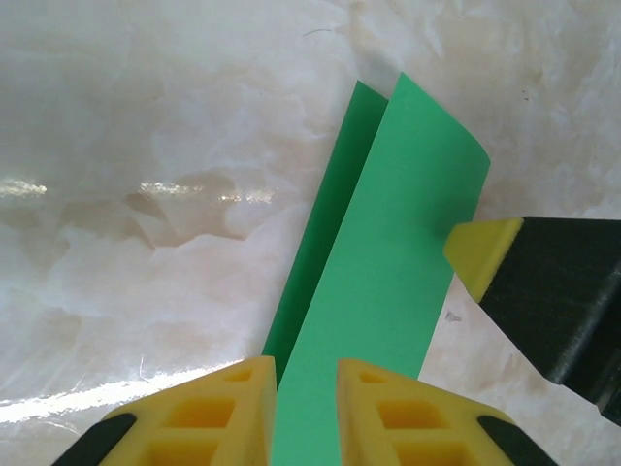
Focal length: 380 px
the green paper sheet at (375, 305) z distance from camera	18 centimeters.
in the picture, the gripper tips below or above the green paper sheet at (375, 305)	Below.
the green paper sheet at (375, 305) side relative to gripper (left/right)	Right.
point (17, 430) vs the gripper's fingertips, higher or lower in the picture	Lower.
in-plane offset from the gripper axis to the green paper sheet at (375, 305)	3 centimeters right and 4 centimeters down.
